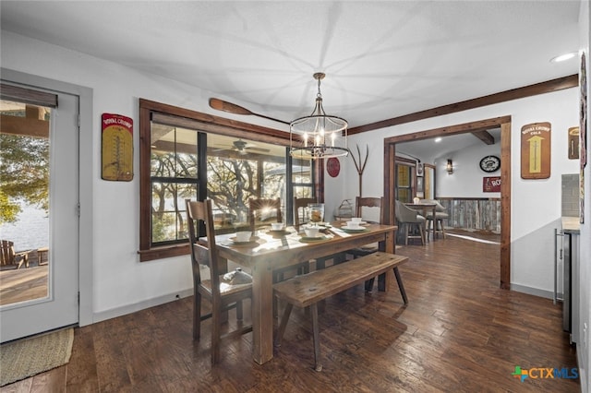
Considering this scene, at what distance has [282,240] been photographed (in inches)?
84.6

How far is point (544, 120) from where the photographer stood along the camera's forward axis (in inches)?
112

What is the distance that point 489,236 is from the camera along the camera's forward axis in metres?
6.27

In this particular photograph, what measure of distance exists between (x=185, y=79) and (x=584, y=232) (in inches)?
138

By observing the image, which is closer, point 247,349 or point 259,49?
point 247,349

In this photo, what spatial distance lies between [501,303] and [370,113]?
9.58 feet

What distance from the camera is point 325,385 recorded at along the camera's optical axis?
150 centimetres

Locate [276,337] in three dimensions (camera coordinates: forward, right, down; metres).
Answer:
(1.92, -0.14, 1.06)

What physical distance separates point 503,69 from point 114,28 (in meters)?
3.52

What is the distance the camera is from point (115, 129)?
2389mm

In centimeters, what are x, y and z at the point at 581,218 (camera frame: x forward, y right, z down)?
(171, 191, 14)

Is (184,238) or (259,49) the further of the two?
(184,238)

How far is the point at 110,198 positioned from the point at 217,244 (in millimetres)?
1269

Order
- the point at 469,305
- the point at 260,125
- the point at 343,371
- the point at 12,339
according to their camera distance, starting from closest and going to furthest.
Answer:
the point at 343,371
the point at 12,339
the point at 469,305
the point at 260,125

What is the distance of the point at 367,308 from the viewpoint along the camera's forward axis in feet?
8.25

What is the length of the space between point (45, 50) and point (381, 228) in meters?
3.44

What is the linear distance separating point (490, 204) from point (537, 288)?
4.82 m

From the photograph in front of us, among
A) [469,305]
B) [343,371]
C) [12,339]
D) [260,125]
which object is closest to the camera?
[343,371]

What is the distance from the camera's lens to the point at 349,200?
4891 mm

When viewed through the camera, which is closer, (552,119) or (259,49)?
(259,49)

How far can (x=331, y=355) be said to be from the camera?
1.78m

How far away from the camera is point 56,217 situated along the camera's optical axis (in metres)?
2.14

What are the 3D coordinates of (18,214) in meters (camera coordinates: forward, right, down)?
(2.01, -2.18, 0.14)
